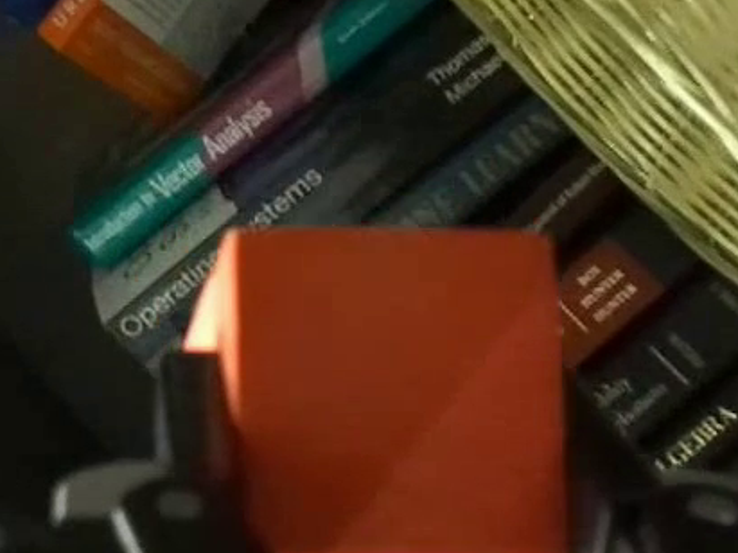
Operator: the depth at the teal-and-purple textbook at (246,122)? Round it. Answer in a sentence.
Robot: The teal-and-purple textbook at (246,122) sits about 52 centimeters away.
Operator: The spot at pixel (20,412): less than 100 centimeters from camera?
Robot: Yes
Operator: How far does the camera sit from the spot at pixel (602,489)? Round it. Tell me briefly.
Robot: Approximately 14 centimeters.
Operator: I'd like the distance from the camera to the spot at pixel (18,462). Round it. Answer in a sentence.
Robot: It's about 59 centimeters away.
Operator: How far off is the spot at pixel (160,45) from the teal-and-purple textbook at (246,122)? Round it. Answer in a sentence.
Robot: I'd say 6 centimeters.
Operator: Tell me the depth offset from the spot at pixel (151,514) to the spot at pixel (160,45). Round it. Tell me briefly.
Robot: About 42 centimeters.
